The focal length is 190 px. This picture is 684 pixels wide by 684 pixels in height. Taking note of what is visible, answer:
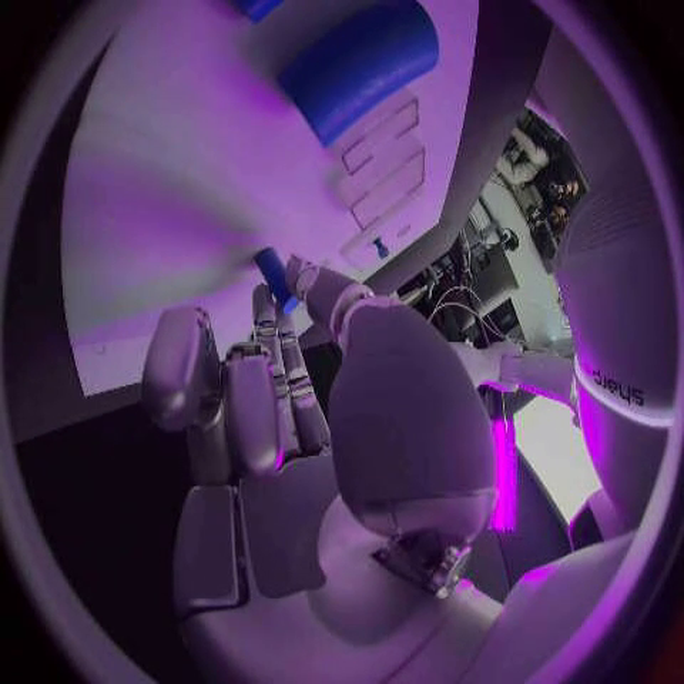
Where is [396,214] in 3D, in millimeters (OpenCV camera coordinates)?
(66, -114, 189)

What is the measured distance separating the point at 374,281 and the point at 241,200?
0.345 m

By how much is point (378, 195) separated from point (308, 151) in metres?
0.064

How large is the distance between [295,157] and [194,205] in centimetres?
5.9

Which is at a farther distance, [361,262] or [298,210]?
[361,262]

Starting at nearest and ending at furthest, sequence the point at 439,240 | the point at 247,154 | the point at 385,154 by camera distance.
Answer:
the point at 247,154 → the point at 385,154 → the point at 439,240

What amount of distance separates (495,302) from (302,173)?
1758 millimetres

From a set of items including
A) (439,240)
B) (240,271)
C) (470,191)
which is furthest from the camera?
(439,240)

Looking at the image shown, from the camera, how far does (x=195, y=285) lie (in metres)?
0.118

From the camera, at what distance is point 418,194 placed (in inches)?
7.11

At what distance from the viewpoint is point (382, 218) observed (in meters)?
0.188

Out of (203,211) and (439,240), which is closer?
(203,211)

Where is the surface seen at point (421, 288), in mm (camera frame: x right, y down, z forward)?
(734, -376, 1561)

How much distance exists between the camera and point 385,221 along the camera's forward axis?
0.625 feet

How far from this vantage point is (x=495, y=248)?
119.5cm

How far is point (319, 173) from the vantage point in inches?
4.15

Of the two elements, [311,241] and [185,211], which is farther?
[311,241]

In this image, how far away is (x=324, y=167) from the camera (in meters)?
0.103

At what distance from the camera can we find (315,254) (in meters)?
0.186

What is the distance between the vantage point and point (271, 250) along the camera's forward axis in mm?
125

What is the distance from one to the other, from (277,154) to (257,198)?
25 millimetres

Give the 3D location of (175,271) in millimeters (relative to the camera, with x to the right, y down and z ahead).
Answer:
(-105, -37, 95)

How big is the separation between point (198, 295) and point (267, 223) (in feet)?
0.239
